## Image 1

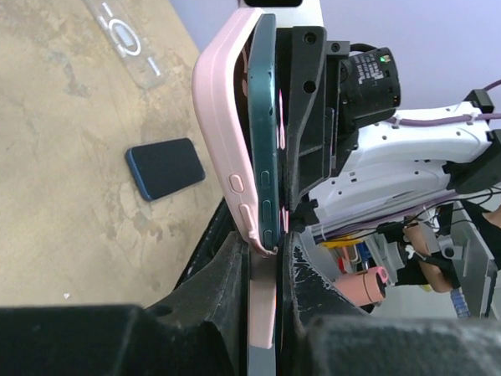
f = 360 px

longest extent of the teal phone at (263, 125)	8.0 cm
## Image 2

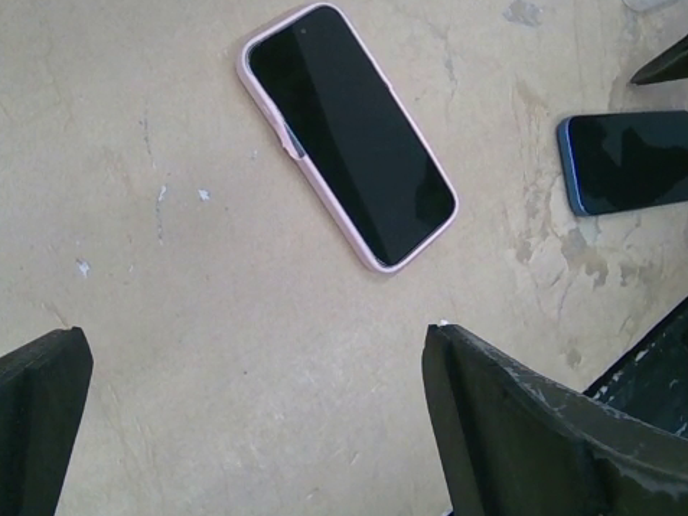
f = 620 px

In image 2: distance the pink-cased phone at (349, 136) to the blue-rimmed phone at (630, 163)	23.4 cm
